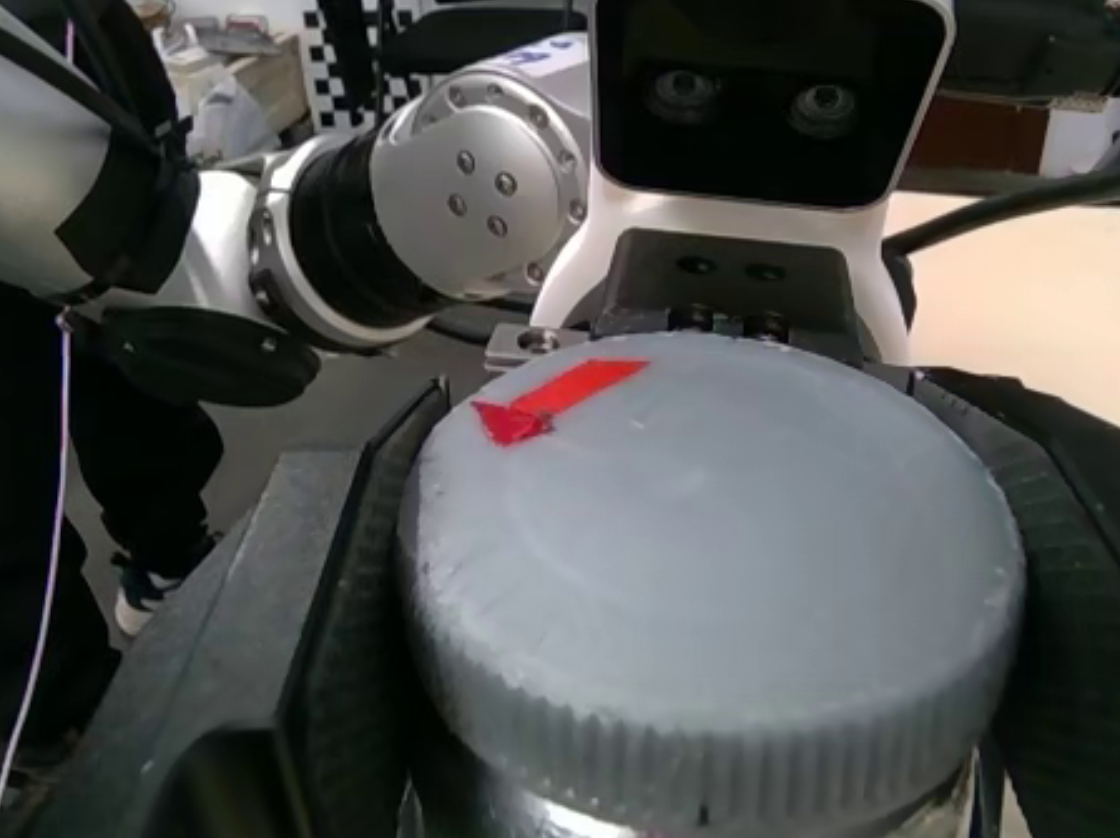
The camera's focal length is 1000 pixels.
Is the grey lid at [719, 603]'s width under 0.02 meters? No
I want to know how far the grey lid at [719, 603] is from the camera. 66 millimeters.
